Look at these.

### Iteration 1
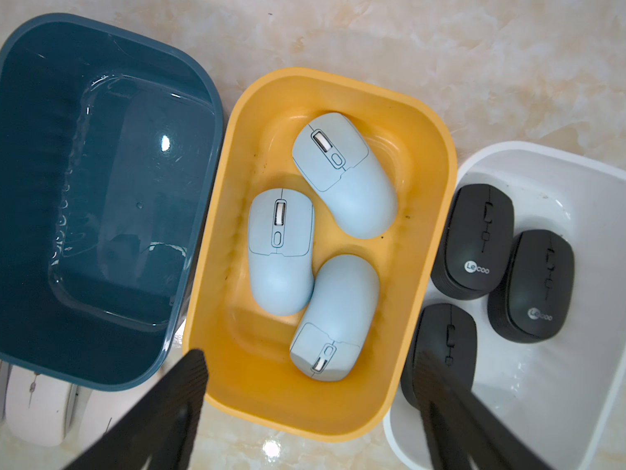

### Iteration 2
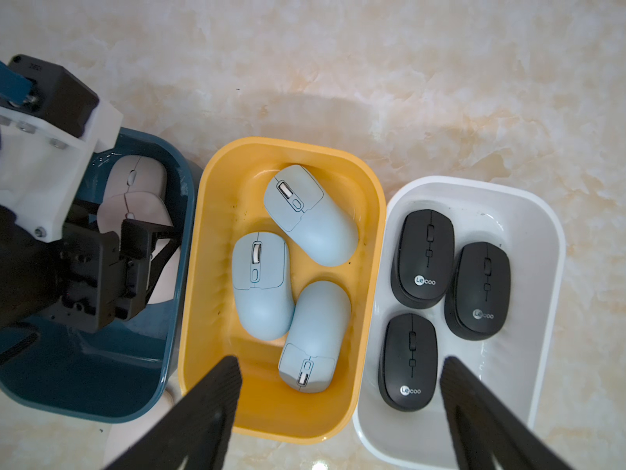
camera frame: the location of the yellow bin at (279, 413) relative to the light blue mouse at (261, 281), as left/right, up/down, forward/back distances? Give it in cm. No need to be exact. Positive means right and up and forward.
2, -12, 0

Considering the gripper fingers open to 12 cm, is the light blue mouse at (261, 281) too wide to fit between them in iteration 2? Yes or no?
No

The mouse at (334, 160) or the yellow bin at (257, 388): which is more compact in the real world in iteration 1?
mouse

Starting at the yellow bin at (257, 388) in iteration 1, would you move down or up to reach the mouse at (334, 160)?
up

